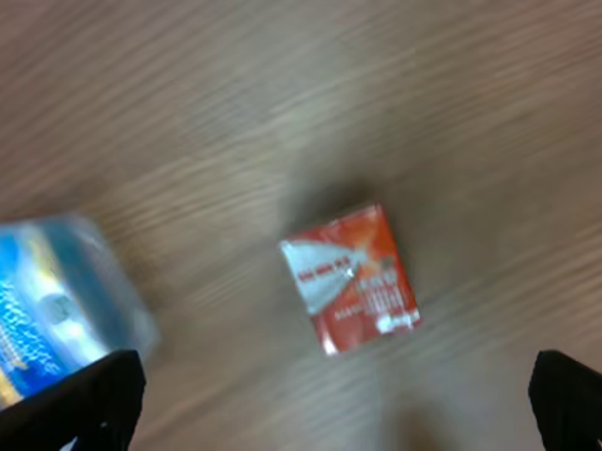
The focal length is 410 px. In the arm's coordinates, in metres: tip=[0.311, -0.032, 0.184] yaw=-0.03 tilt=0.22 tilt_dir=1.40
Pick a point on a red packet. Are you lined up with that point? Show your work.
Red packet: pixel (341, 256)
Going straight down, the gripper lands at: (324, 221)
Error right in the picture ≈ 0.012 m
Error up in the picture ≈ -0.023 m
Picture right, in the arm's axes = (cos(yaw), sin(yaw)) = (cos(-0.03), sin(-0.03)) = (1.000, -0.030)
Picture up, in the arm's axes = (-sin(yaw), cos(yaw)) = (0.030, 1.000)
Move = error right · picture right + error up · picture up = 0.012 · (1.000, -0.030) + (-0.023) · (0.030, 1.000) = (0.011, -0.023) m
Goal = tip + move = (0.311, -0.032) + (0.011, -0.023) = (0.322, -0.055) m
Length of the move = √(0.011² + (-0.023)²) = 0.025 m
Lined up (within 0.02 m)? 0.025 ≥ 0.02, so no
